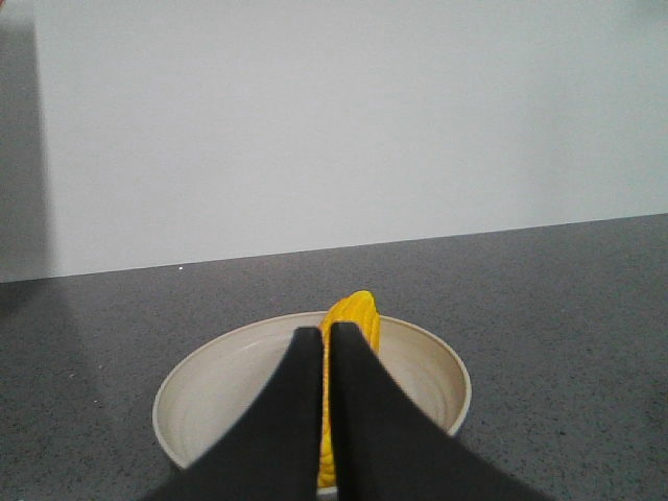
<question>The spot at 464,142 closer than 130 centimeters to the lens?</question>
<answer>Yep.</answer>
<question>The spot at 157,235 closer than 150 centimeters to the lens?</question>
<answer>Yep.</answer>
<question>The spot at 605,327 closer than 99 centimeters to the lens?</question>
<answer>Yep.</answer>
<question>The spot at 463,321 closer than 60 centimeters to the lens?</question>
<answer>Yep.</answer>
